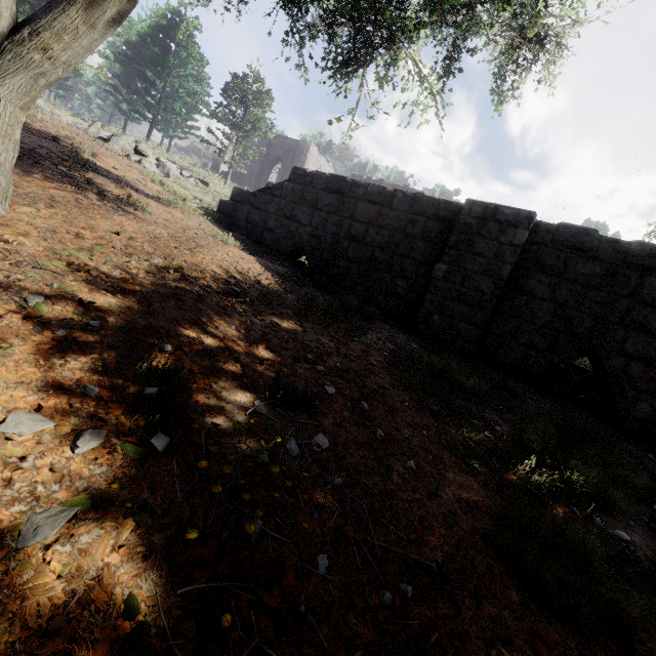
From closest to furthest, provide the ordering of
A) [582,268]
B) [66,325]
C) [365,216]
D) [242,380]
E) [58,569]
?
[58,569] → [66,325] → [242,380] → [582,268] → [365,216]

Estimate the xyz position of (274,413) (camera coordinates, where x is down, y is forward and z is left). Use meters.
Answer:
(0.63, 2.40, 0.39)

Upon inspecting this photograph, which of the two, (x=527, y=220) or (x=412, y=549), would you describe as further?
(x=527, y=220)

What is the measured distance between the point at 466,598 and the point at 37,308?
9.63 ft

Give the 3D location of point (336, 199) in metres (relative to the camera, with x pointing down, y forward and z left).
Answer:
(-3.24, 8.27, -0.22)

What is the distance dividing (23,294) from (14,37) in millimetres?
2338

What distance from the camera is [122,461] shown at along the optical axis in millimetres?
1457

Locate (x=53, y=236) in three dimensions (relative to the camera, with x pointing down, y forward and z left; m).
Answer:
(-0.84, 3.01, 2.51)

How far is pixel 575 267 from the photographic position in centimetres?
605

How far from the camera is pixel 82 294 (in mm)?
2416

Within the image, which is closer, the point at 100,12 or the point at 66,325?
the point at 66,325

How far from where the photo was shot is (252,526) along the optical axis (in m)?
1.37

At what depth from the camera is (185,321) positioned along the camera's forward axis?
285cm

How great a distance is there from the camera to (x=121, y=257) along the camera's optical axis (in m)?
3.24

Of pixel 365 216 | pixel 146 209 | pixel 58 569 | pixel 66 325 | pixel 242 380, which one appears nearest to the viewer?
pixel 58 569

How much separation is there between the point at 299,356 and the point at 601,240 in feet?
19.8

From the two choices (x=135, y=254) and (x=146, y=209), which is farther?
(x=146, y=209)

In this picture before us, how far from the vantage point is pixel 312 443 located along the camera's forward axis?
229cm

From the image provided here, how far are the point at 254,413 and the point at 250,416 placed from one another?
0.06m

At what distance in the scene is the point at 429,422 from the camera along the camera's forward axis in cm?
337

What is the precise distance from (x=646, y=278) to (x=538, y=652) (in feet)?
21.3

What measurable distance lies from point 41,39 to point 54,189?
213 cm

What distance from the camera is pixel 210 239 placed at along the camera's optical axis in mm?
6047
